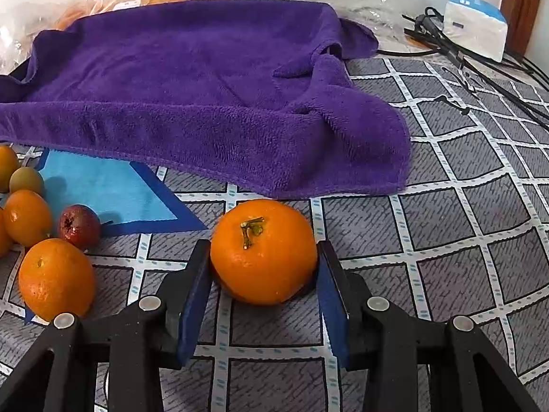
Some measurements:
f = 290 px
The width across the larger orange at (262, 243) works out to 4 cm.
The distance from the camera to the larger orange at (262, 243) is 10 cm.
